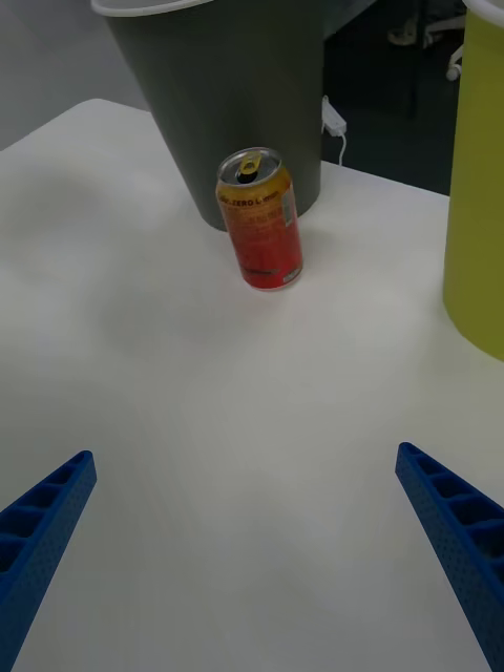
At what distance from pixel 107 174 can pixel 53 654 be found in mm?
605

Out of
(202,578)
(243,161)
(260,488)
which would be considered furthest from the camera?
(243,161)

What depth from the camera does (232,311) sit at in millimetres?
416

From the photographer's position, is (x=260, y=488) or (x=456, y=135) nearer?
(x=456, y=135)

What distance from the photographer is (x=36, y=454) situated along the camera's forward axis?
359mm

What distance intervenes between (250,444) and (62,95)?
1447mm

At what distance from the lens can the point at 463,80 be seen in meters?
0.23

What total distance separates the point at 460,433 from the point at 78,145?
74.8 centimetres

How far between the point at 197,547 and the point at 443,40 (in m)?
2.63

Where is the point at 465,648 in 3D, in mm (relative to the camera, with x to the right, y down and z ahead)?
(122, 174, 229)

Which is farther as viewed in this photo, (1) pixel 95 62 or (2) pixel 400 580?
(1) pixel 95 62

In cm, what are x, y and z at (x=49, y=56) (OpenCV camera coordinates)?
(-60.7, -86.8, 124.7)

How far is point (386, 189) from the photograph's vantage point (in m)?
0.47

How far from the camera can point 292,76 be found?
13.89 inches

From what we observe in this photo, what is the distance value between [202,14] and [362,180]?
26.1 cm

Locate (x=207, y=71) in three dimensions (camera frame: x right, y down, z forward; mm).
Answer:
(-33, -220, 335)

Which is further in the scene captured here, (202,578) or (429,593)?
(202,578)

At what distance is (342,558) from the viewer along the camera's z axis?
267mm

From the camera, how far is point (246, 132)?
0.38 metres

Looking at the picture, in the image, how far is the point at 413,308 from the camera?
37.0 centimetres

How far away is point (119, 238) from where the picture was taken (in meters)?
0.54

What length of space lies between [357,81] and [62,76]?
1.41 m

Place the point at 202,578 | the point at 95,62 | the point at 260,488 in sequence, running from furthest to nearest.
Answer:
1. the point at 95,62
2. the point at 260,488
3. the point at 202,578
